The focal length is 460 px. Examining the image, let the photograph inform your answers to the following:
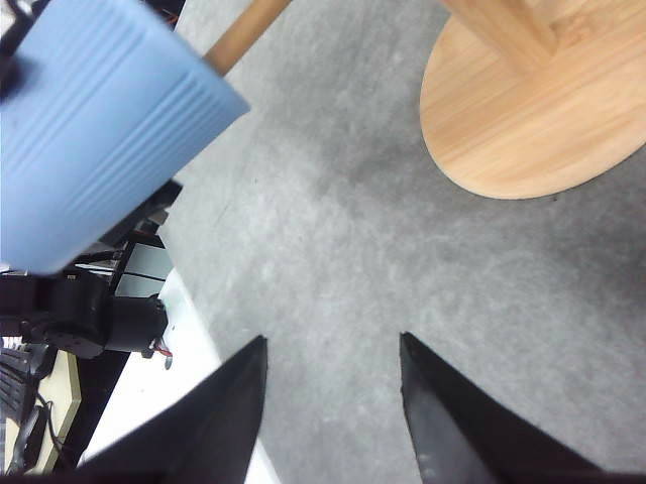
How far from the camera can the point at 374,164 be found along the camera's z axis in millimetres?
336

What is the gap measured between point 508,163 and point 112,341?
479 mm

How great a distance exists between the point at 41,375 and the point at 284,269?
34.46 inches

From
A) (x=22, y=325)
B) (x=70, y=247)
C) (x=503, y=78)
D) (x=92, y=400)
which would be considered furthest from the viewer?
(x=92, y=400)

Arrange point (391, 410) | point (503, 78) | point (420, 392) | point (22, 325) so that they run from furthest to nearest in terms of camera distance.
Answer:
point (22, 325) → point (391, 410) → point (503, 78) → point (420, 392)

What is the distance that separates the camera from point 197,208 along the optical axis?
1.842ft

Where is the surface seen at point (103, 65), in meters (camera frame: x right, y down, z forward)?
(-0.066, -0.051, 0.134)

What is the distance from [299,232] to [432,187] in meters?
0.14

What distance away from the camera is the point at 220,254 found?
1.598 ft

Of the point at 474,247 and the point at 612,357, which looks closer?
the point at 612,357

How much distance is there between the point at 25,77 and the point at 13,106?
11 millimetres

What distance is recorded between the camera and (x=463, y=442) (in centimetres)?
7.7

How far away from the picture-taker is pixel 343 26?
41.3cm

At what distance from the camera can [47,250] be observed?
182 millimetres

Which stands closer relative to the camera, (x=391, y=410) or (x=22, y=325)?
(x=391, y=410)

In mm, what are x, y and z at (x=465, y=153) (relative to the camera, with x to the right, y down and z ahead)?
(76, -49, 259)

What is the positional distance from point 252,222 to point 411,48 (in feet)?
0.71

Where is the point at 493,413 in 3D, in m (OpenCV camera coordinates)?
(0.029, 0.031, 0.083)

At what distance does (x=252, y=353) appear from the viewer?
11.2cm

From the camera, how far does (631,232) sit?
197 millimetres

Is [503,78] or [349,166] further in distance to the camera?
[349,166]

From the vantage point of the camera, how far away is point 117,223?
195 millimetres

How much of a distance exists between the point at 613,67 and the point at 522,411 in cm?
16.3
